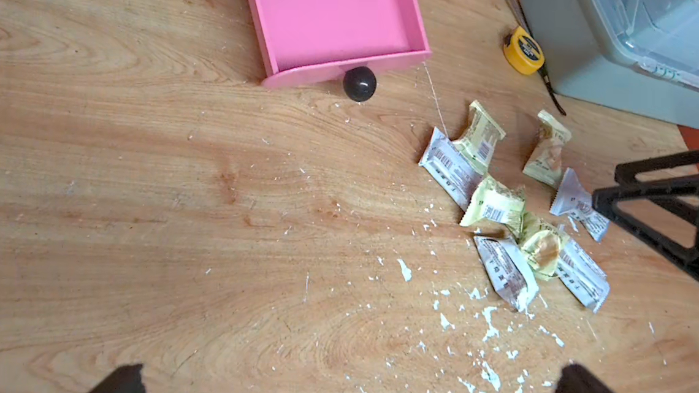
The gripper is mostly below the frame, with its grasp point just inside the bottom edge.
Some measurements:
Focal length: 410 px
(1) How far would my fingertips travel in a straight line to get to the cookies at (508, 209)? A rough figure will do.
Solution: 35 centimeters.
